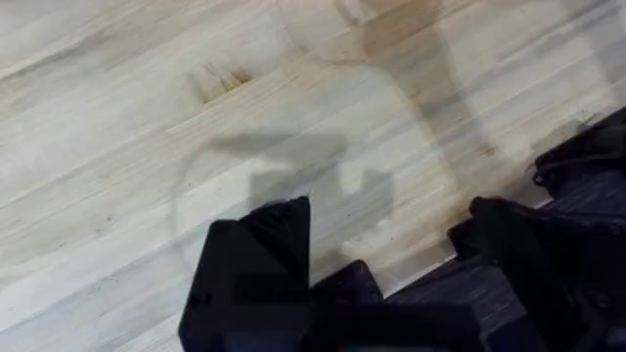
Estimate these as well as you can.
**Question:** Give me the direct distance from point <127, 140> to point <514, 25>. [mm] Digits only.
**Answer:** 562

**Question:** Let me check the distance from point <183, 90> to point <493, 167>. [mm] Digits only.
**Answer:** 450

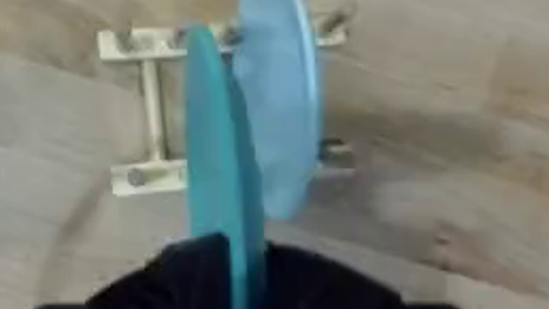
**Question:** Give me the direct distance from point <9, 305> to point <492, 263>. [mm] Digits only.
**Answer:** 261

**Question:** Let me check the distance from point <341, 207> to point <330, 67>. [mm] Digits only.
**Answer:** 76

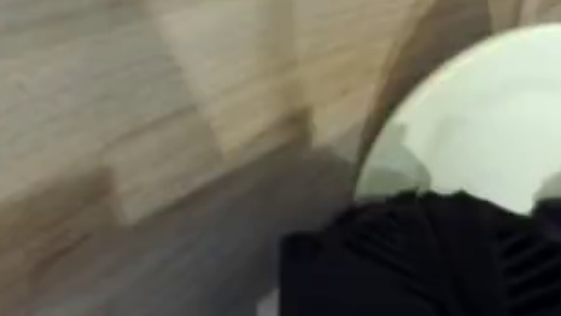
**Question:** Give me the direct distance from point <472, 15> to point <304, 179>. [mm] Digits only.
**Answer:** 99

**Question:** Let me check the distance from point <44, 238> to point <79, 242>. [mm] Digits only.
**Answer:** 8

